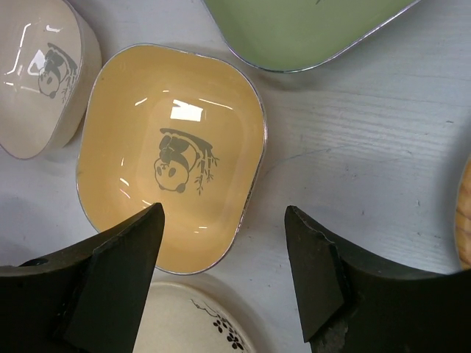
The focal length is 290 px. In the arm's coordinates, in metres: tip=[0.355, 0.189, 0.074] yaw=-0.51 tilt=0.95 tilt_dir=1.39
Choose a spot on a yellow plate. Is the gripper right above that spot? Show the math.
Yellow plate: at (169, 162)
Spot straight below the gripper: (243, 208)
Error right in the image ≈ -0.076 m
Error up in the image ≈ 0.030 m
Image right, in the arm's axes = (cos(yaw), sin(yaw)) = (cos(-0.51), sin(-0.51)) = (0.873, -0.488)
Image up, in the arm's axes = (-sin(yaw), cos(yaw)) = (0.488, 0.873)
Move = error right × image right + error up × image up = -0.076 × (0.873, -0.488) + 0.030 × (0.488, 0.873) = (-0.052, 0.063) m
Target = tip + move = (0.355, 0.189) + (-0.052, 0.063) = (0.303, 0.252) m
Distance to move = √((-0.052)² + 0.063²) = 0.082 m
Lined up (within 0.02 m)? 0.082 ≥ 0.02, so no
